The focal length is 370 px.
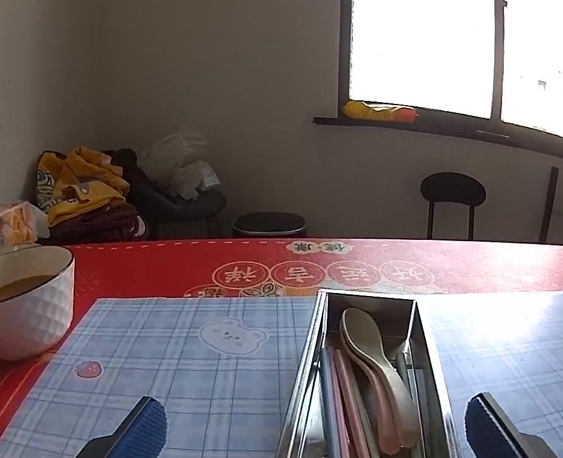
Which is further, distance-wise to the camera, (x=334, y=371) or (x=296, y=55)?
(x=296, y=55)

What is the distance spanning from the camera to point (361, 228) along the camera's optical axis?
1345 mm

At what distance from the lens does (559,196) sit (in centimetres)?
132.4

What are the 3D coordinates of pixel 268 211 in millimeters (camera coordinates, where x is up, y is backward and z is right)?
(64, -1326, -46)

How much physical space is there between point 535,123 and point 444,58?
545 millimetres

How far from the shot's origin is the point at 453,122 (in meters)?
1.334

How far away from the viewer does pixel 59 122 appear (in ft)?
3.084

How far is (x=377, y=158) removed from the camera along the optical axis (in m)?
1.286

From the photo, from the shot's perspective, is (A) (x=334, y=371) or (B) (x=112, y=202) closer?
(A) (x=334, y=371)

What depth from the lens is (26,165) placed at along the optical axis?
0.793 meters

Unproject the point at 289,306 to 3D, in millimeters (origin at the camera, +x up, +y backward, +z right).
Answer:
(-82, -393, 8)

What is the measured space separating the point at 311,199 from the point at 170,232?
1.641ft

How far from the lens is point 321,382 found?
0.865ft

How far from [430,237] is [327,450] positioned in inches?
46.95

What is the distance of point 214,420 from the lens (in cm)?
23.1

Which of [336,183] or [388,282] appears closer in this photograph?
[388,282]

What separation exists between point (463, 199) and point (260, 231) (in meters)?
0.735
